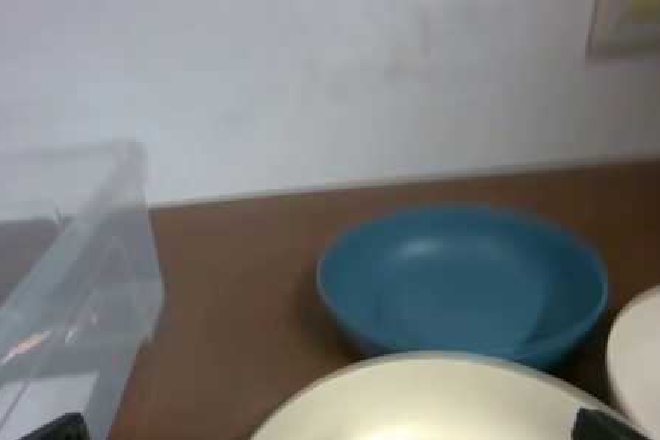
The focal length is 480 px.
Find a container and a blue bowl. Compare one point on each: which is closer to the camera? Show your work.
Container: pixel (15, 307), depth ≈ 20.2 cm
Blue bowl: pixel (451, 278), depth ≈ 41.5 cm
Compare the depths: 20.2 < 41.5
Closer to the camera: container
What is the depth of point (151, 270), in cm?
40.0
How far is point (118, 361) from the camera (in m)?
0.344
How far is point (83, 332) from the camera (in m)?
0.301
